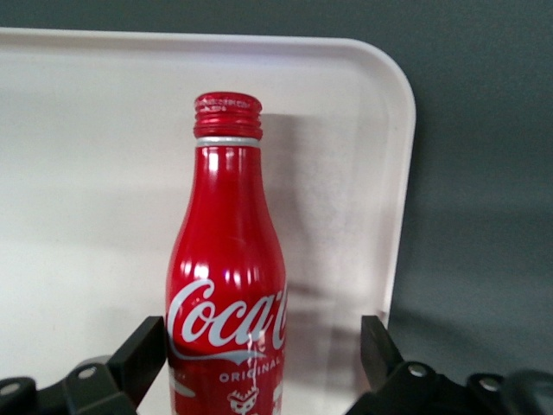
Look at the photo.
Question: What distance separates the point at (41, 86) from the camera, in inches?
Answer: 7.7 in

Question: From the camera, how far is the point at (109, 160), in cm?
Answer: 19.2 cm

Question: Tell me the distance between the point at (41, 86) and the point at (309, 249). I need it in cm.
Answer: 18.5 cm

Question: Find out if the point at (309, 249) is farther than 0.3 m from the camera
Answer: no

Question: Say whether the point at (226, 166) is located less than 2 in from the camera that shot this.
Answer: no

